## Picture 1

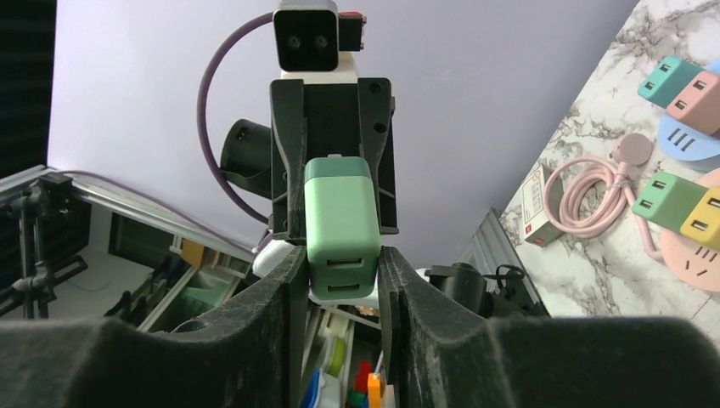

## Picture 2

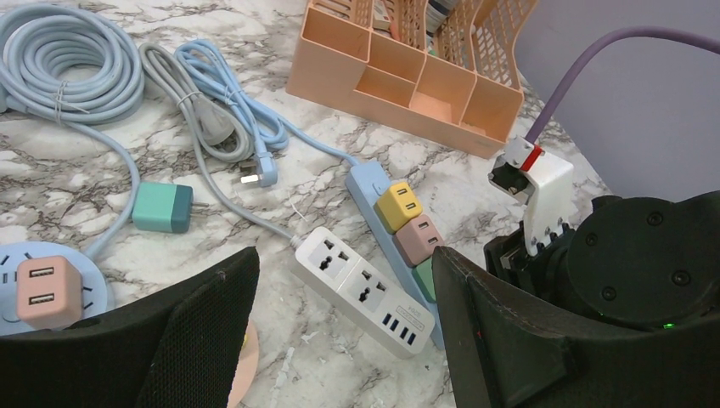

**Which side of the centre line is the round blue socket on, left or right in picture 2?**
left

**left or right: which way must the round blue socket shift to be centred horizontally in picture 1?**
left

